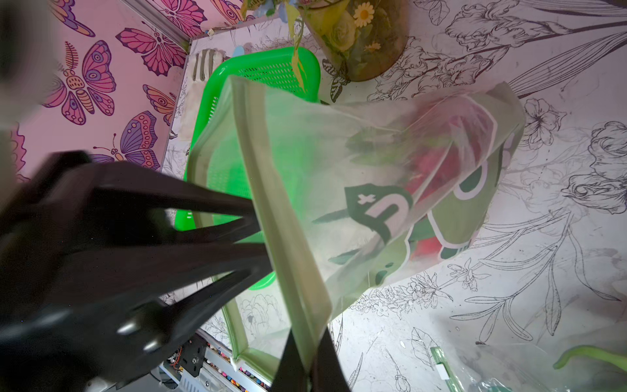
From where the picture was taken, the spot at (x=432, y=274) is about 31.6 cm away.
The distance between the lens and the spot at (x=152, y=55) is 68.6 cm.
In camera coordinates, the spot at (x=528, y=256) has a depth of 27.3 cm.
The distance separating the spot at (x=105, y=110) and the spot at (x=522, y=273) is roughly 94.4 cm.
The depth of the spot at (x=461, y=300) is 29.7 cm.
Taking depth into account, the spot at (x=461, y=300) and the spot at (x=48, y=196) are 39.6 cm apart.
